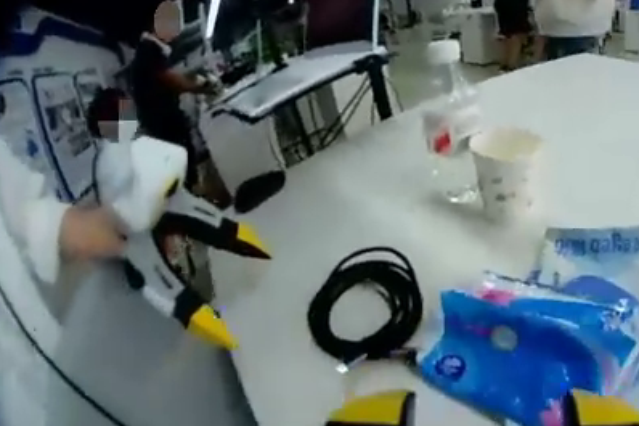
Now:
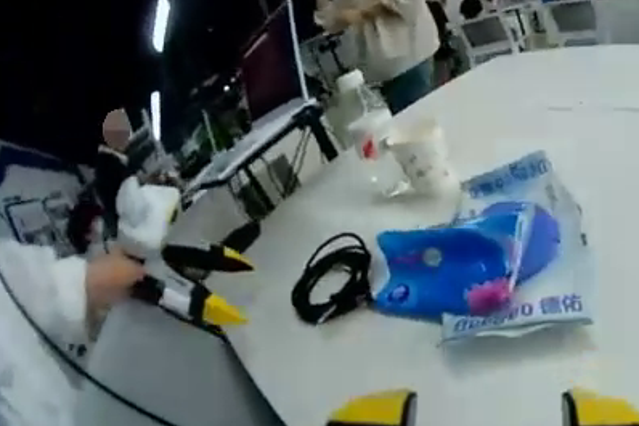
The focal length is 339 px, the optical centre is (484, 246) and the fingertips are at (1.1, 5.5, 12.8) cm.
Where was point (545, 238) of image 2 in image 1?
out of view
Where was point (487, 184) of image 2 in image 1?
[579, 241]
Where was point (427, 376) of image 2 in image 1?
out of view
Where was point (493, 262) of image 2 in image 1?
[580, 372]
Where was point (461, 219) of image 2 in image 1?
[542, 283]
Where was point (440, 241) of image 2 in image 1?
[520, 326]
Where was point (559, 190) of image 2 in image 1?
out of view
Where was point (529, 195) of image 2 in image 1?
[625, 275]
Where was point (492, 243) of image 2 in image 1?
[585, 351]
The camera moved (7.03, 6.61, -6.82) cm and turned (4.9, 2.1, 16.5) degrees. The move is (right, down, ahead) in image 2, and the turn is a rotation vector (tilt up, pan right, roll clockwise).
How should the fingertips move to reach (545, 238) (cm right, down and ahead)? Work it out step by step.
Same point in image 1: out of view, so can't triangulate
Depth by eye ≈ 28.1 cm
Right of the camera = (x - centre x) · depth / focal length = (545 - 484) · 28.1 / 339 = 5.1 cm
Down from the camera = (y - centre y) · depth / focal length = (238 - 246) · 28.1 / 339 = -0.7 cm
From the fingertips = (right, down, depth) - fingertips = (5.1, -0.7, 28.1) - (1.1, 5.5, 12.8) = (4.0, -6.2, 15.3) cm
Between the fingers? no
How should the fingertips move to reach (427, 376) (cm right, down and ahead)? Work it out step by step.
Same point in image 1: out of view, so can't triangulate
Depth by eye ≈ 22.3 cm
Right of the camera ≈ -4.0 cm
Down from the camera ≈ 9.2 cm
From the fingertips = (right, down, depth) - fingertips = (-4.0, 9.2, 22.3) - (1.1, 5.5, 12.8) = (-5.1, 3.7, 9.5) cm
Between the fingers? no
